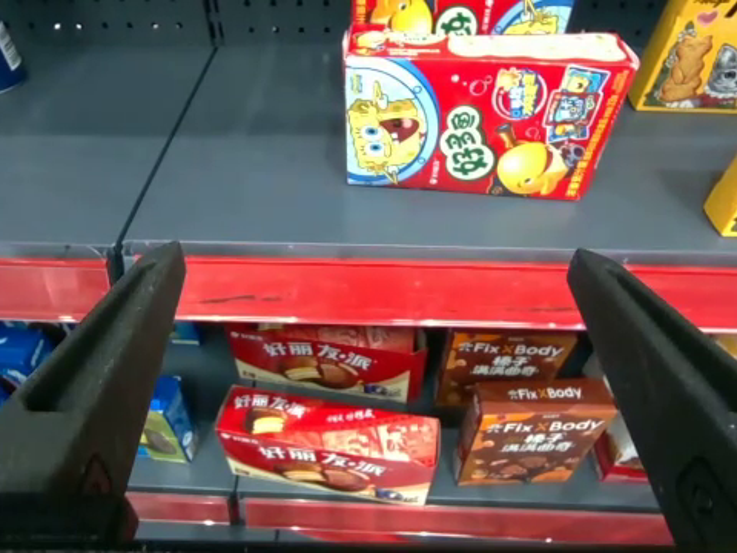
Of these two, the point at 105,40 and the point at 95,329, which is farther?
the point at 105,40

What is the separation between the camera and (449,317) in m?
0.34

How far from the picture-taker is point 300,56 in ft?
1.54

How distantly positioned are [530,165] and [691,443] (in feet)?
0.89

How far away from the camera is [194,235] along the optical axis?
303mm

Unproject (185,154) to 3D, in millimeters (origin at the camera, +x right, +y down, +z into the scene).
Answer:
(-134, -89, 357)

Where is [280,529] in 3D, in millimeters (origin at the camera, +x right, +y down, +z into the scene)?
(-134, 378, 744)

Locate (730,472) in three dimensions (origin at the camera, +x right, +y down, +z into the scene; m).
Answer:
(0.052, 0.028, 0.074)

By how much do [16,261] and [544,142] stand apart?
0.34m

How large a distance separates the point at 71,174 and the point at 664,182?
0.42 meters

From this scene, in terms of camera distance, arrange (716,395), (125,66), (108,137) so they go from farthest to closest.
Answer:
(125,66), (108,137), (716,395)

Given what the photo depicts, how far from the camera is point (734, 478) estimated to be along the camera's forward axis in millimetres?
73

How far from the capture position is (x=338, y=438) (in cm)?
62.9

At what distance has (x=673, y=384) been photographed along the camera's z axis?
0.286ft

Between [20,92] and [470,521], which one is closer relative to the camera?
[20,92]

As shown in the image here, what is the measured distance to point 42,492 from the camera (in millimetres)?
61

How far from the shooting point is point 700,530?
0.08m

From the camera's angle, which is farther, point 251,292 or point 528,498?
point 528,498

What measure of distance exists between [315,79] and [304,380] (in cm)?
47.2

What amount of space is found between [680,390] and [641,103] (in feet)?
1.42

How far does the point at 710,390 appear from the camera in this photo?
0.08 meters

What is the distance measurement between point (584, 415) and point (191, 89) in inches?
22.42

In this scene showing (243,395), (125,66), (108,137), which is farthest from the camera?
(243,395)
